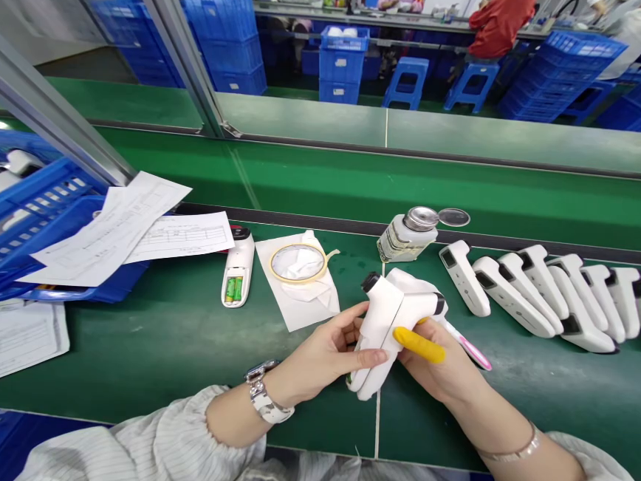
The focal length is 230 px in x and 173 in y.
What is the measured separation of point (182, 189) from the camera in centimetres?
37.0

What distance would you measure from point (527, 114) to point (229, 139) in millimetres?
3027

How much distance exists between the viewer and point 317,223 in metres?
0.404

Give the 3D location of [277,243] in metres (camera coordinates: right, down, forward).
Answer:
(-0.069, 0.007, 0.385)

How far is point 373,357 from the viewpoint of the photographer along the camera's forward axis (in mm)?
202

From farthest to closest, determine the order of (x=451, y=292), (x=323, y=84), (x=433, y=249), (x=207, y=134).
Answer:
(x=323, y=84), (x=207, y=134), (x=433, y=249), (x=451, y=292)

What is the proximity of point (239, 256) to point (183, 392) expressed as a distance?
8.52 inches

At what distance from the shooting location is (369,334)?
0.221 metres

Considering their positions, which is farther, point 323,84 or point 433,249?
point 323,84

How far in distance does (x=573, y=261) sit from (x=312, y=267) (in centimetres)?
40.9

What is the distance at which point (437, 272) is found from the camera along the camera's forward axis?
35.5 cm

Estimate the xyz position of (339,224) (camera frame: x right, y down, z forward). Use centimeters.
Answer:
(3.5, -3.7, 40.1)

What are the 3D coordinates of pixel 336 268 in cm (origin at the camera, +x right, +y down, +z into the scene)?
(2.7, 6.0, 36.7)

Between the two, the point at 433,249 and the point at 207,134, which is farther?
the point at 207,134

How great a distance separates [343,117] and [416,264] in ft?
2.222

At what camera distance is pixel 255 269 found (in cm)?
36.5

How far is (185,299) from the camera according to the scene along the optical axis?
340mm

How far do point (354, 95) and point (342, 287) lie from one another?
2.854 meters

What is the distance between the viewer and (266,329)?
302 millimetres

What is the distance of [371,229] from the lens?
1.279 ft

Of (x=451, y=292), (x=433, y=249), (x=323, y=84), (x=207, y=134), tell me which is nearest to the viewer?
(x=451, y=292)

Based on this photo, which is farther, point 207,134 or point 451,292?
point 207,134

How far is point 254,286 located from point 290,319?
0.086 metres
